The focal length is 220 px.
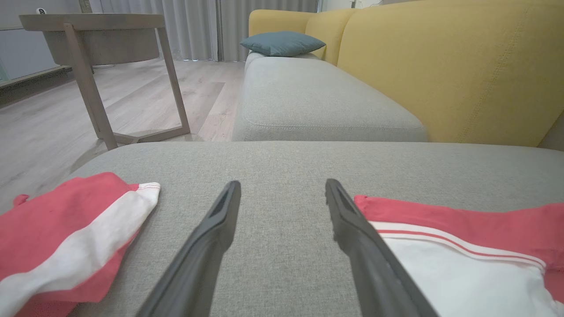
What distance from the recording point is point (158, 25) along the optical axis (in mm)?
820

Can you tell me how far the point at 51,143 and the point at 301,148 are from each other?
1.41 metres

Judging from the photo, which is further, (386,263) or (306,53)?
(306,53)

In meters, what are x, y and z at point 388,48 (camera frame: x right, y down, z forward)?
(0.441, -0.497, 0.878)

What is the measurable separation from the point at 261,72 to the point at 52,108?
1608mm

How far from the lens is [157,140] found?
3.629 feet

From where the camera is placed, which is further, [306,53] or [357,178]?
[306,53]

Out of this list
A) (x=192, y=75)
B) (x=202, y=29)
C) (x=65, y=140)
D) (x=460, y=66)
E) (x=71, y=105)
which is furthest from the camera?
(x=202, y=29)

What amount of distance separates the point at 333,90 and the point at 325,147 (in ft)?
1.43

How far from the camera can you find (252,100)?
668mm

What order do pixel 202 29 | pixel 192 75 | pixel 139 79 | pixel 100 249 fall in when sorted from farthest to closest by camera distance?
pixel 202 29 > pixel 192 75 > pixel 139 79 > pixel 100 249

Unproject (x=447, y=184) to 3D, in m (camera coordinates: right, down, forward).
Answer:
(0.227, 0.023, 0.289)

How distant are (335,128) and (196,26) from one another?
347.4 cm

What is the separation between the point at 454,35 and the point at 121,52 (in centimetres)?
104.8

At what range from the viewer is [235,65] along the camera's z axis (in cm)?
305.4

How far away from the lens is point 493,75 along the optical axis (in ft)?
1.60

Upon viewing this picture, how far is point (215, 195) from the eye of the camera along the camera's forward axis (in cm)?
25.8

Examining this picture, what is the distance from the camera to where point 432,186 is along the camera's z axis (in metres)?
0.28

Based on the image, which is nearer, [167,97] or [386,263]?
[386,263]

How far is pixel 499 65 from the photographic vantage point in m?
0.48

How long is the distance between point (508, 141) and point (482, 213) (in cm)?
53.8

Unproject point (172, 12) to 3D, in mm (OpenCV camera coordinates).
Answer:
(-1560, -2200, 2956)

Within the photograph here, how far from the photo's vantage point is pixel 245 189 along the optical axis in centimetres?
26.7
